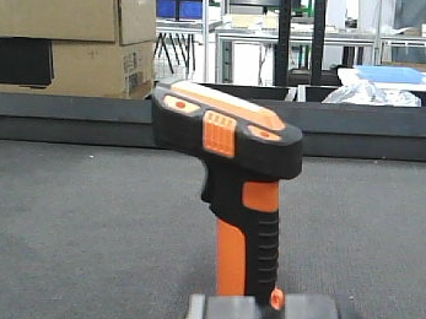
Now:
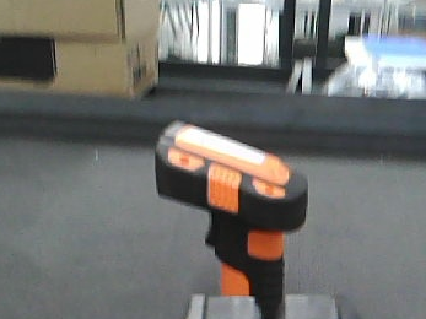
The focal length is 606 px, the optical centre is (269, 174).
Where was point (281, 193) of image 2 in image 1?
[277, 137]
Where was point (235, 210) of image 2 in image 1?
[231, 154]
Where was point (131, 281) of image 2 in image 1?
[126, 260]
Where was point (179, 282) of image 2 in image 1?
[175, 263]
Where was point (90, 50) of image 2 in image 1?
[87, 54]
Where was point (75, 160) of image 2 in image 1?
[70, 159]
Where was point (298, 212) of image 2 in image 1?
[295, 159]
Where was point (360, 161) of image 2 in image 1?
[355, 162]
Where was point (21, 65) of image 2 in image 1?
[18, 69]
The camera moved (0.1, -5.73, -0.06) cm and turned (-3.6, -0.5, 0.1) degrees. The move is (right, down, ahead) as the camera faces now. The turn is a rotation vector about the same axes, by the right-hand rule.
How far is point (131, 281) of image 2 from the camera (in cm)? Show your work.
Match in image 1: (126, 260)
Lens distortion: small
With the camera's turn undone = (126, 260) rotated by (3.6, 0.5, -0.1) degrees = (133, 222)
Parallax in y = 222 − 281 = -59 px
Pixels from centre = 222 − 174 = 48 px
Depth = (focal length × move down − pixels from centre × move ahead) ÷ parallax = (606 × (-5.73) − 48 × (-0.06)) ÷ (-59) = (-3472.38 − (-2.88)) ÷ (-59) = -3469.5 ÷ (-59) = 58.8 cm
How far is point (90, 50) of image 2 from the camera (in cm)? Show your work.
Match in image 1: (87, 54)
Lens distortion: small
With the camera's turn undone = (87, 54) rotated by (3.6, 0.5, -0.1) degrees = (90, 15)
Parallax in y = 15 − 50 = -35 px
Pixels from centre = 15 − 174 = -159 px
Depth = (focal length × move down − pixels from centre × move ahead) ÷ parallax = (606 × (-5.73) − (-159) × (-0.06)) ÷ (-35) = (-3472.38 − 9.54) ÷ (-35) = -3481.92 ÷ (-35) = 99.5 cm
